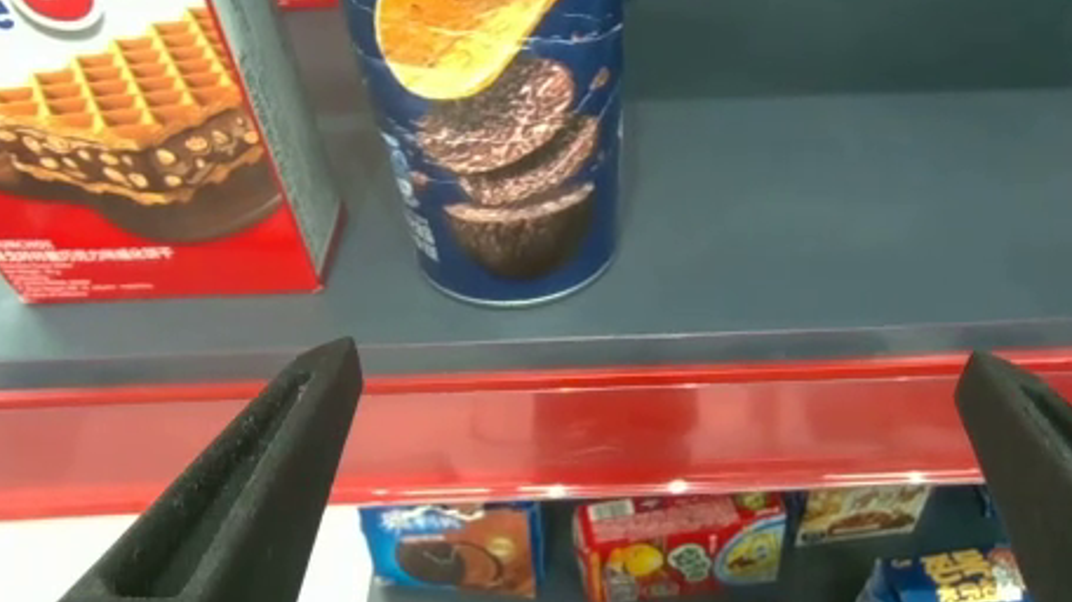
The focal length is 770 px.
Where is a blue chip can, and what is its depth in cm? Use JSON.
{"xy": [492, 137], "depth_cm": 19.7}
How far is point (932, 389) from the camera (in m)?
0.220
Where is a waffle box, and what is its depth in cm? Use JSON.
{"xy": [116, 137], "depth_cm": 19.8}
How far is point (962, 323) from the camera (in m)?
0.232
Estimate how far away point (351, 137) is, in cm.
29.3
